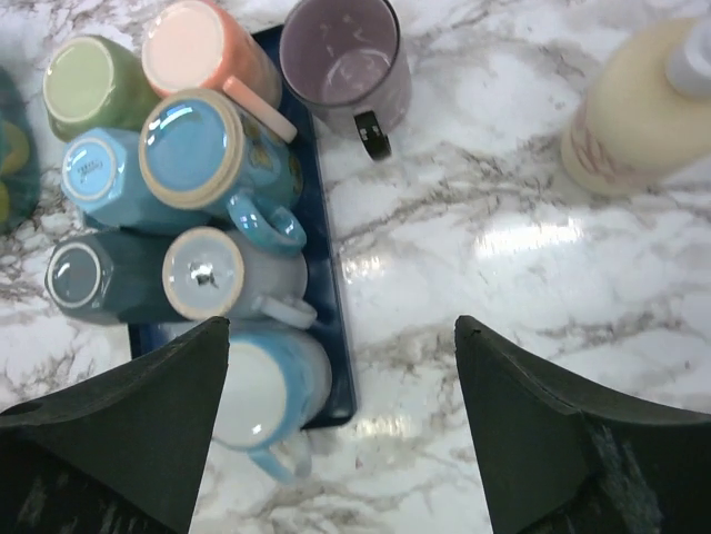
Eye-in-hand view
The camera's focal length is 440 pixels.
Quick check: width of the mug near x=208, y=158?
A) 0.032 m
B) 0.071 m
B)
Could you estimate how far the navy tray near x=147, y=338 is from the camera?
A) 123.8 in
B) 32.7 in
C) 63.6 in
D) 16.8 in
D)
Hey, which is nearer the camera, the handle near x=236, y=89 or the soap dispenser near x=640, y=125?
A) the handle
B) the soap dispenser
B)
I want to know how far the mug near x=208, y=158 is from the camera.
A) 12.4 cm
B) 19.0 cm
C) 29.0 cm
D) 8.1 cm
C)
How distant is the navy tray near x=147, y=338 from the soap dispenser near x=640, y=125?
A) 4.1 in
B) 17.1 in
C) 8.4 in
B)
